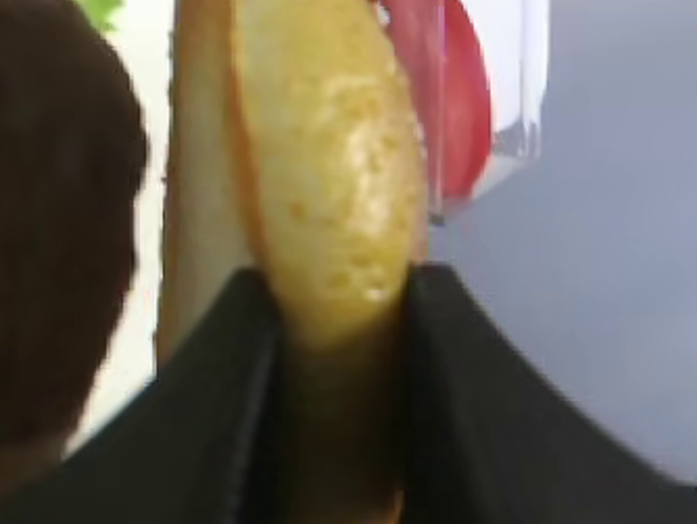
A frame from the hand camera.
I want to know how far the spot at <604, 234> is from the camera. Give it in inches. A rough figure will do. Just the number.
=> 59
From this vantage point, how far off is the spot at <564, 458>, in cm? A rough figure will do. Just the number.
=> 8
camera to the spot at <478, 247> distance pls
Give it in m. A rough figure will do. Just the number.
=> 1.60
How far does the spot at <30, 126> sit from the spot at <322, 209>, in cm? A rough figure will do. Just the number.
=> 6
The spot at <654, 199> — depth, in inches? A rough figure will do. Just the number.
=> 57
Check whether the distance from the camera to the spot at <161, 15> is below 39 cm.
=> yes
